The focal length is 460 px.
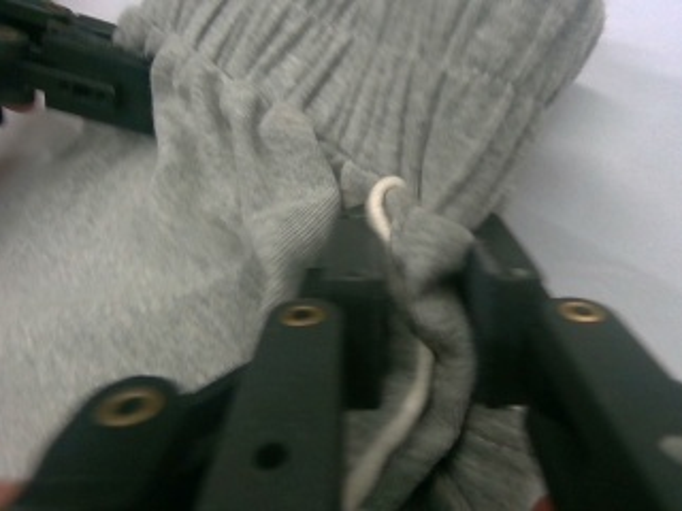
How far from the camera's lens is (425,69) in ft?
0.351

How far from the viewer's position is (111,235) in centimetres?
17.4

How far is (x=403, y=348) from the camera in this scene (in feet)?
0.309

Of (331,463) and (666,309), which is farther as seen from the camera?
(666,309)

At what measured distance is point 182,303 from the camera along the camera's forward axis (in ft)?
0.484

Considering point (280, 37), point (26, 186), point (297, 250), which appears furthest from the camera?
point (26, 186)

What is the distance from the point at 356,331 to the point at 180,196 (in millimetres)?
106

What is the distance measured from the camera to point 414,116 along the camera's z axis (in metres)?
0.107

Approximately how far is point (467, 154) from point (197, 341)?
0.302 feet

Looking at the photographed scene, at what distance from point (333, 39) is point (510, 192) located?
7.1 centimetres

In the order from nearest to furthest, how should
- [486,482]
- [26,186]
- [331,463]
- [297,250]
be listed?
[331,463] < [486,482] < [297,250] < [26,186]

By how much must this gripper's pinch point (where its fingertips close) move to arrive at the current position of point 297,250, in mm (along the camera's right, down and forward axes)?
(-29, -8, 5)

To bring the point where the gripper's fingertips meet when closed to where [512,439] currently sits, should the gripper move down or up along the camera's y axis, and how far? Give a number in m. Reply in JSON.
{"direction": "down", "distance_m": 0.028}

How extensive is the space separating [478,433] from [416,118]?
7.0 centimetres

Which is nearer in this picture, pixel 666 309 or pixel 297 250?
pixel 666 309

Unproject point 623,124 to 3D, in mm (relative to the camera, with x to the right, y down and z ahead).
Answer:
(71, -33, 110)

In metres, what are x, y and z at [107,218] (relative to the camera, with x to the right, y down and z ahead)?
(-0.085, -0.014, 0.178)

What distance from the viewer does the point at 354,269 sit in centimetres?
8.2

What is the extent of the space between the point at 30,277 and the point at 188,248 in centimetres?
7.1

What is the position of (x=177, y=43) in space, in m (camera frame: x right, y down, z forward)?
(-0.053, -0.070, 0.156)

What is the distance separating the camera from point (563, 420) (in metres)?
0.061

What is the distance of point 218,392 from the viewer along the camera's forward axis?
0.065 m

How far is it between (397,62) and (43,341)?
15.0cm

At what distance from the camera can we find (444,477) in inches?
3.57

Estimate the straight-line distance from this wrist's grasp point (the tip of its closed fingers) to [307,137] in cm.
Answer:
5.1

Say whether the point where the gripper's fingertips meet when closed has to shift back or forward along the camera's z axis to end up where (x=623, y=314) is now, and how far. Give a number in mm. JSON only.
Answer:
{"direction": "back", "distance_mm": 20}
